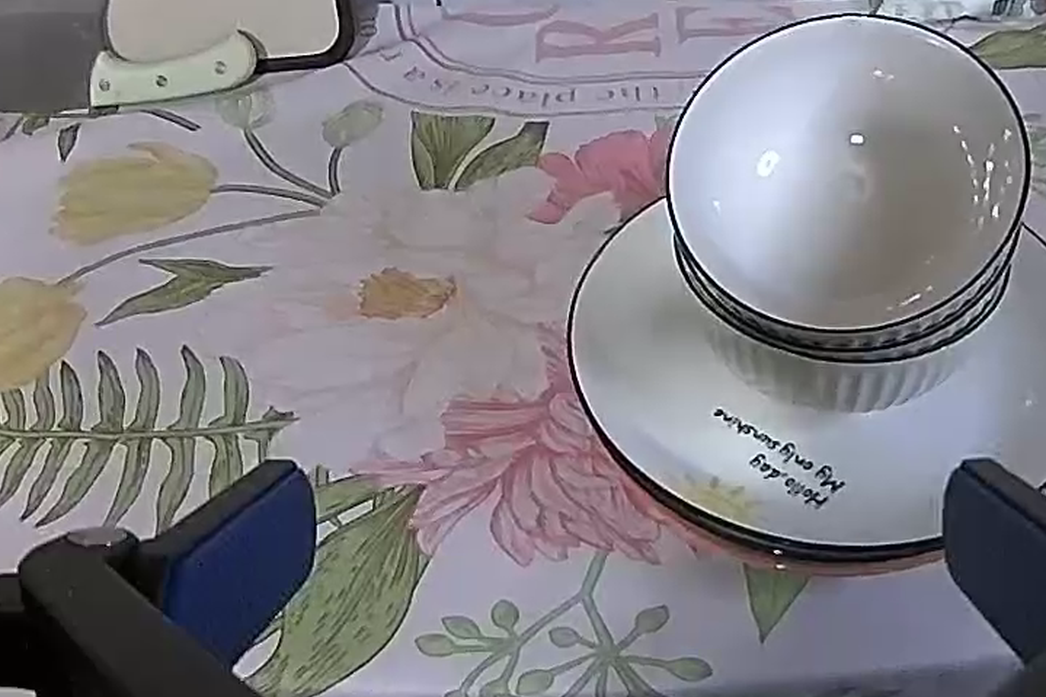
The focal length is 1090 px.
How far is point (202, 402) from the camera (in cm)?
45.6
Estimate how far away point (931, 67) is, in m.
0.366
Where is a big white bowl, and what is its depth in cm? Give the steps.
Location: (851, 159)
Edges: (668, 175), (1027, 175)
Size in the image = 1027 - 668 = 359 px
Real size ~ 12.0 cm
Depth = focal length * real size / size in the image = 1090 * 12.0 / 359 = 36.4 cm
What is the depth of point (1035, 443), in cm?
37.3
